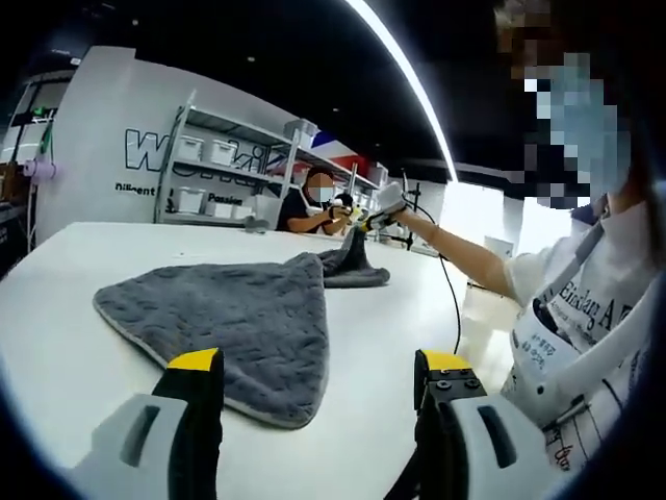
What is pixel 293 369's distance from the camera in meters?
0.19

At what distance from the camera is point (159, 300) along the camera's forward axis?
0.23m

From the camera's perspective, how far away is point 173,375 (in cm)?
7.0

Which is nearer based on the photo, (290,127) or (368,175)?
(290,127)

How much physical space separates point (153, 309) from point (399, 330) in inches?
13.93

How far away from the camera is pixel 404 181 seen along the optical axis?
2009mm

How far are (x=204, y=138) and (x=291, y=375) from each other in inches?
116.14

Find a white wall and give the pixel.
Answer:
(104, 135)

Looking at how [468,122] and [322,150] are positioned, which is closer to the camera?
[468,122]

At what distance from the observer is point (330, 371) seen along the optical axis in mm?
205

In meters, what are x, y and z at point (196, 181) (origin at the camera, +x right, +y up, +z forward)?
(-1.629, 0.877, 2.320)

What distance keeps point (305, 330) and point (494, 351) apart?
31.7 cm

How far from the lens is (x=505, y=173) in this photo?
3700 millimetres

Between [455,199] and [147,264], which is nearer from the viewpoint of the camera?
[147,264]

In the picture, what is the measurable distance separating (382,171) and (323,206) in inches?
152.22

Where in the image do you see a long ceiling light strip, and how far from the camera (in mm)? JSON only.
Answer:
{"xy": [406, 73], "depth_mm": 1518}

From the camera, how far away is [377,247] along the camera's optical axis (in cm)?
162.2

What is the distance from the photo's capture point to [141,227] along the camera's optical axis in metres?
0.69

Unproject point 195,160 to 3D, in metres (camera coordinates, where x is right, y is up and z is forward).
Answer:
(-1.261, 0.875, 1.721)
